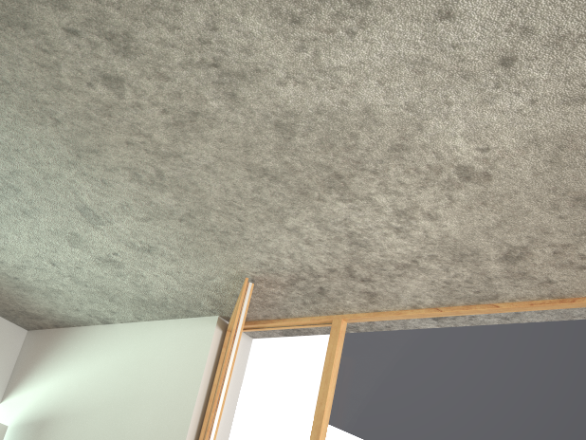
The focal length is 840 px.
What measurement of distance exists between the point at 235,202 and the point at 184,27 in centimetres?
140

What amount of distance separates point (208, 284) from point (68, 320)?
184 centimetres

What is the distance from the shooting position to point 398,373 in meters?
5.29

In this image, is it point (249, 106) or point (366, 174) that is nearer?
point (249, 106)

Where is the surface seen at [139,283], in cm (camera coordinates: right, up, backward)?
(-108, -44, -599)

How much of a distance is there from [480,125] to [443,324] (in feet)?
6.57

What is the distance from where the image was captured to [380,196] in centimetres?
429

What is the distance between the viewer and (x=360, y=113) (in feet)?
12.1

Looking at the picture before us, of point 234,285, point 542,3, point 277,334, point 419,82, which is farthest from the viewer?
point 277,334

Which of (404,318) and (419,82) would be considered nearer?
(419,82)

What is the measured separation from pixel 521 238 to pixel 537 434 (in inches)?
44.1

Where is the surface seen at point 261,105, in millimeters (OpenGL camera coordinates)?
(-142, 516, -3811)

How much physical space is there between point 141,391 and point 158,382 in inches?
6.4

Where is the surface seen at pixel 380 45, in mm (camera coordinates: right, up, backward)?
(345, 686, -3286)

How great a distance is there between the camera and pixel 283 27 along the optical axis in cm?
332

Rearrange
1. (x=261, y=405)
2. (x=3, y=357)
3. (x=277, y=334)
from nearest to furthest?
1. (x=277, y=334)
2. (x=3, y=357)
3. (x=261, y=405)

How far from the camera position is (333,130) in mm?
3863

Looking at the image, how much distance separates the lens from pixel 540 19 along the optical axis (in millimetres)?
2984

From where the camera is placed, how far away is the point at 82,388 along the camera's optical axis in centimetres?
669

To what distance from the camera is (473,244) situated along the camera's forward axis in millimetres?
4526

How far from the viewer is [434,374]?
5.14 meters

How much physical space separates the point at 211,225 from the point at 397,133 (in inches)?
62.2

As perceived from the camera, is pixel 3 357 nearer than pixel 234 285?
No
